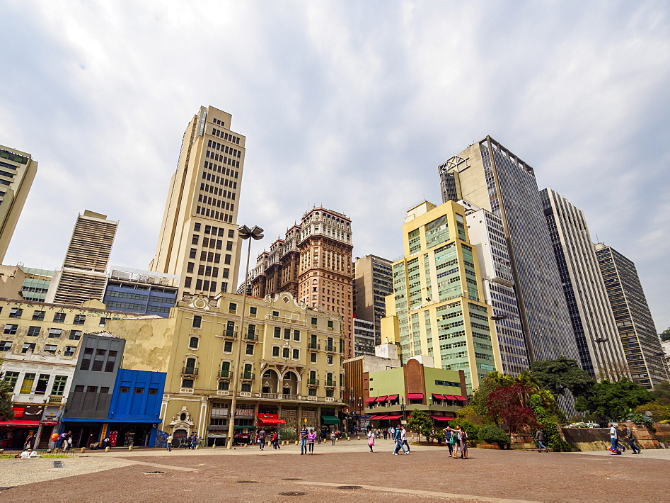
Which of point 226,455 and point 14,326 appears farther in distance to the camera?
point 14,326

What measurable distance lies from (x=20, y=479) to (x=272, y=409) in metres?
42.9

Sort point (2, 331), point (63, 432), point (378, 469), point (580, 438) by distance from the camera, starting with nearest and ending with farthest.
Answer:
point (378, 469) < point (580, 438) < point (63, 432) < point (2, 331)

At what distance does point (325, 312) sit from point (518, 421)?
3435 centimetres

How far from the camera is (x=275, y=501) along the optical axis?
9.59m

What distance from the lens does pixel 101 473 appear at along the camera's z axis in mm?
15652

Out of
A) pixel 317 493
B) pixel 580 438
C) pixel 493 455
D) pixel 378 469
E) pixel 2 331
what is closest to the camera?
pixel 317 493

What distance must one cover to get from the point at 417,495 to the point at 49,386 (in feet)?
153

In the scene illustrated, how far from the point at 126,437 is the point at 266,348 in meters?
19.3

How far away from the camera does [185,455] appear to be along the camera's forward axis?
1128 inches

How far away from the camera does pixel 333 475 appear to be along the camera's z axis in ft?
53.6

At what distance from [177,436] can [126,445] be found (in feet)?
17.3

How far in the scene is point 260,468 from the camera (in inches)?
748

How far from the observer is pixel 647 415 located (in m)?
44.5

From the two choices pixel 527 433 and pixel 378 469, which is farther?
pixel 527 433

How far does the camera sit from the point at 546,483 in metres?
12.8

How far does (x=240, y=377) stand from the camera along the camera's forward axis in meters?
52.7

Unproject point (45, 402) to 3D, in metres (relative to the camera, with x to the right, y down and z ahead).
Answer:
(-30.89, 16.21, 41.91)

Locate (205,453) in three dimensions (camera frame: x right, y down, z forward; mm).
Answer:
(-10883, 16961, 33092)

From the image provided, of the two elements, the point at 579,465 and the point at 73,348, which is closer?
the point at 579,465

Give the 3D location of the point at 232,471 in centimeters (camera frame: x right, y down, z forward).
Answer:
(-455, 976, 1746)

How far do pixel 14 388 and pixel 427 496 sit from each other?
1897 inches

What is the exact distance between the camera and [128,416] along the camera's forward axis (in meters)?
44.1
